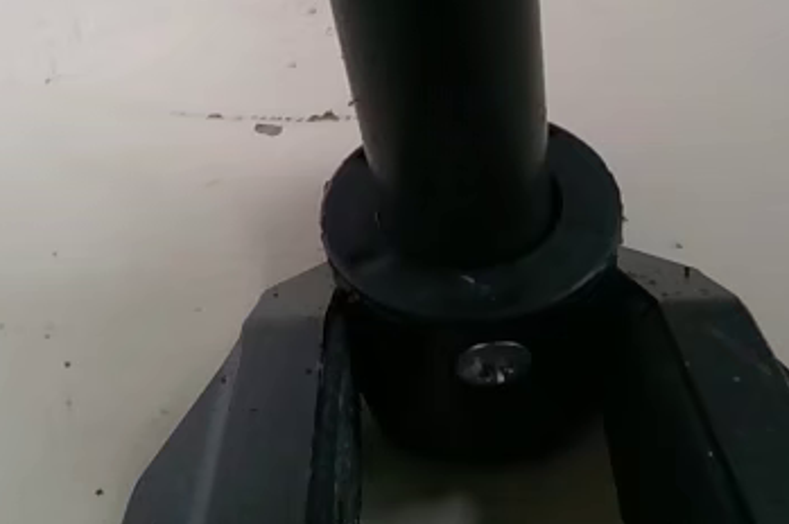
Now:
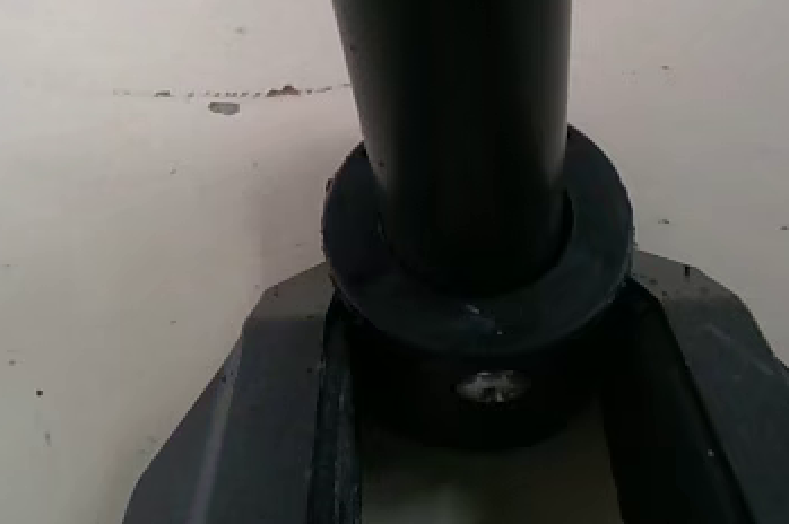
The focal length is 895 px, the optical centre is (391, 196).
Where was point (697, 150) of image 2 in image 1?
[717, 186]
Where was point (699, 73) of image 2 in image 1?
[726, 118]
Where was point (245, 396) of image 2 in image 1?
on the gripper
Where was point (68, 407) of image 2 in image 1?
[90, 377]
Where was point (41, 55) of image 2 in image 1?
[112, 81]
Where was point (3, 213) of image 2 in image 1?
[58, 209]
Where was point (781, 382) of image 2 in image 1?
on the gripper
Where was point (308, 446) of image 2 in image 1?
on the gripper
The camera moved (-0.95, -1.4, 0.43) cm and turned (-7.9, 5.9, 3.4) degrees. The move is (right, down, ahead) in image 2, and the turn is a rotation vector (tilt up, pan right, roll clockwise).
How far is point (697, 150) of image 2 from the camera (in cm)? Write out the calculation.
Same point in image 1: (717, 186)
Lens distortion: small
Without the rotation = (717, 186) rotated by (7.9, -5.9, -3.4) degrees = (615, 47)
Shift in y = 47 - 150 = -103 px
Pixels from centre = 47 - 196 = -149 px
Depth = (focal length × move down - pixels from centre × move ahead) / shift = (895 × (-1.4) - (-149) × 0.43) / (-103) = (-1253 - (-64.07)) / (-103) = -1188.93 / (-103) = 11.5 cm
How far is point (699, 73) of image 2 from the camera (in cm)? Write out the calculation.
Same point in image 1: (726, 118)
Lens distortion: small
Without the rotation = (726, 118) rotated by (7.9, -5.9, -3.4) degrees = (622, -21)
Shift in y = -21 - 73 = -94 px
Pixels from centre = -21 - 196 = -217 px
Depth = (focal length × move down - pixels from centre × move ahead) / shift = (895 × (-1.4) - (-217) × 0.43) / (-94) = (-1253 - (-93.31)) / (-94) = -1159.69 / (-94) = 12.3 cm
